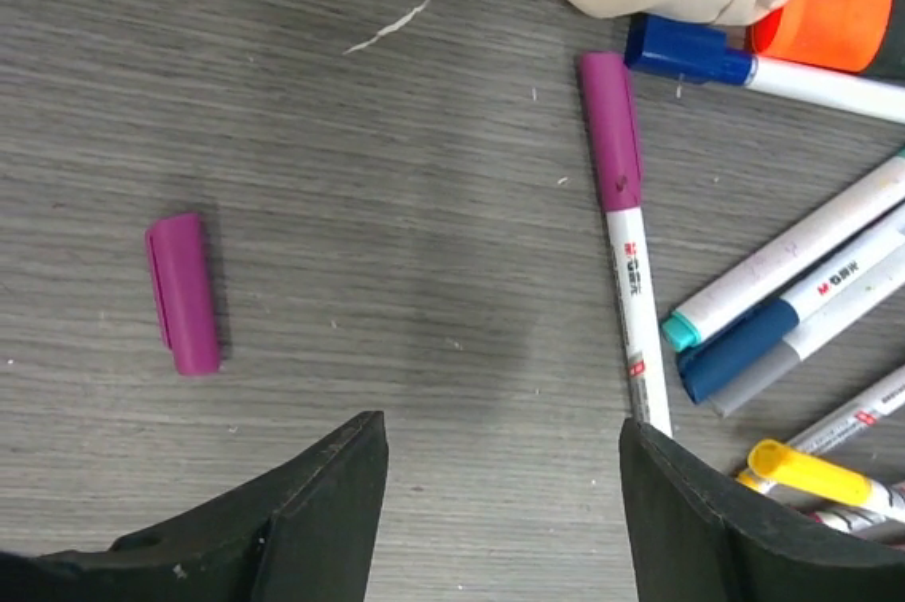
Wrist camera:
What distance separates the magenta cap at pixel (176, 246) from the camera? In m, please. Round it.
Its depth is about 0.16 m.

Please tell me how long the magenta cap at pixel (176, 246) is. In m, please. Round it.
Around 0.04 m, longest side.

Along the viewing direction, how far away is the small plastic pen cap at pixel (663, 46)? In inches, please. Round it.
Close to 6 in.

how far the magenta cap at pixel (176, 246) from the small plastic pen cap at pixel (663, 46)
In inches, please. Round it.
Best guess: 5 in.

